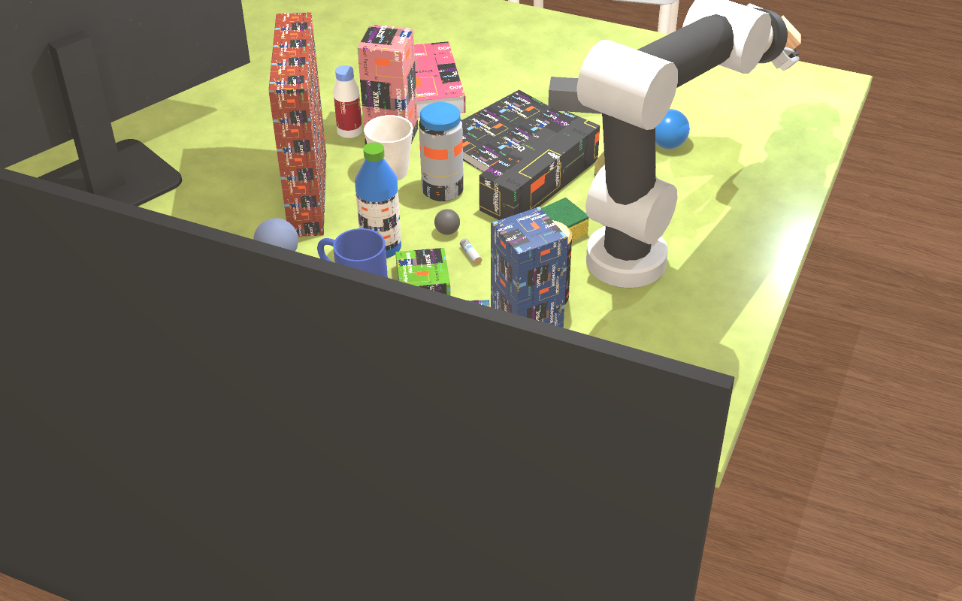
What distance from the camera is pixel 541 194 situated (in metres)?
2.004

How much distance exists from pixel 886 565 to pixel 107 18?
1.676 m

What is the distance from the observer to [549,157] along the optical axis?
1.996m

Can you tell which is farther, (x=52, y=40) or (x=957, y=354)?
(x=957, y=354)

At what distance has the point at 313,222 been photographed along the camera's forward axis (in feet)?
6.387

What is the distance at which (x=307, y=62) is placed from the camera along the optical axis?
1.839m

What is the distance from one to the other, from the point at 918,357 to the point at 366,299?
5.641 ft

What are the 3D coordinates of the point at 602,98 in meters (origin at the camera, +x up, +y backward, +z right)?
(0.262, -1.641, 0.157)

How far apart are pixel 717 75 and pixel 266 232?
0.915m

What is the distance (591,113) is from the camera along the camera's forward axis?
7.267ft

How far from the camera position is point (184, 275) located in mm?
1581

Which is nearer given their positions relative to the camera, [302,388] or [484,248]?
[302,388]

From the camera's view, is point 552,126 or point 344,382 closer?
point 344,382

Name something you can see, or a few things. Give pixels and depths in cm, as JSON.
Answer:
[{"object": "jar", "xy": [441, 151], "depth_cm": 195.6}]

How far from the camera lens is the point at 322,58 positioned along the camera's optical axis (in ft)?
7.728

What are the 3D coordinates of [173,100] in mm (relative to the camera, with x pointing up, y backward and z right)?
(356, -2254, -545)

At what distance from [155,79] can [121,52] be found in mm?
82

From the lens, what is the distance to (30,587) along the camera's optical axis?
2351 millimetres
